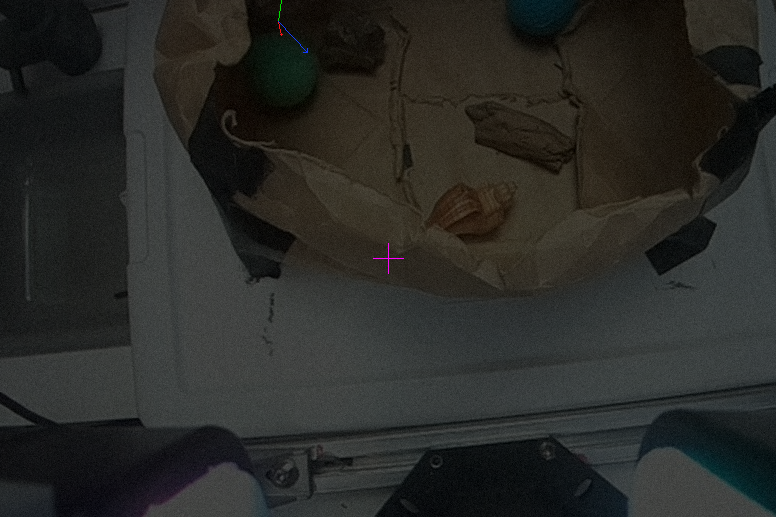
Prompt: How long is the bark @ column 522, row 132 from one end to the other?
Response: 68 mm.

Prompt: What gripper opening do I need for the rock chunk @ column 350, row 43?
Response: 36 mm.

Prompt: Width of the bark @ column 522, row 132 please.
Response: 25 mm.

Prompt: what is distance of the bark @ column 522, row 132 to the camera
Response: 293 mm.

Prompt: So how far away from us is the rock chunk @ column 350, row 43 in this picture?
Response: 280 mm.

